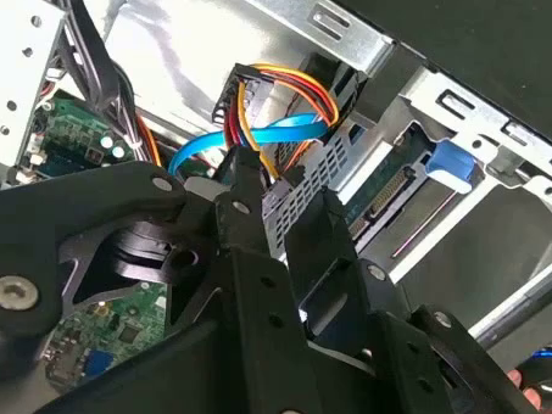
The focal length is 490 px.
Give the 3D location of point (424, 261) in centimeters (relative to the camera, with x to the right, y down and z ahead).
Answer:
(9.0, 3.3, 29.7)

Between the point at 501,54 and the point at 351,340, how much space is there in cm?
9.0

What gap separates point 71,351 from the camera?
0.428m

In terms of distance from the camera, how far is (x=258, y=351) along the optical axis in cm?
7.2

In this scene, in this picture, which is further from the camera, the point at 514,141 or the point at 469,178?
the point at 469,178

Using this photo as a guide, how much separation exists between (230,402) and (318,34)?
10.5 cm

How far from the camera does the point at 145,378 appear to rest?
0.218ft

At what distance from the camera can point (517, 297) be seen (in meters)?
0.198

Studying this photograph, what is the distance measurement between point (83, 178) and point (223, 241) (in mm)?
32

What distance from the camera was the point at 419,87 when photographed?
0.147m

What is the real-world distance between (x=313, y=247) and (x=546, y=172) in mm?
87

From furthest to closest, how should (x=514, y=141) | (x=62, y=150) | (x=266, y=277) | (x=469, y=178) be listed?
(x=62, y=150) > (x=469, y=178) > (x=514, y=141) > (x=266, y=277)

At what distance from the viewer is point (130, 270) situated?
103mm

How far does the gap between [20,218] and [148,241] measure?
3.3 centimetres

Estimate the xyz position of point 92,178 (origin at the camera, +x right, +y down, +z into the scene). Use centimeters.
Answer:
(-3.8, -0.6, 9.8)

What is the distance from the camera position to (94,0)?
23.3cm

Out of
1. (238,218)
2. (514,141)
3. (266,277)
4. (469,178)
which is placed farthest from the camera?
(469,178)

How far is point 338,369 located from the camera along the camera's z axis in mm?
87

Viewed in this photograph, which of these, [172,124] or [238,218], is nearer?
[238,218]

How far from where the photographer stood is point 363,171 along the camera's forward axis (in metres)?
0.188

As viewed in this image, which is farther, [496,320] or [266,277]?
[496,320]

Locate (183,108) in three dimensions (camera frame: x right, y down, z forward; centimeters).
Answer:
(-6.3, -6.7, 32.8)

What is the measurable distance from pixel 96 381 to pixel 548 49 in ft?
0.458
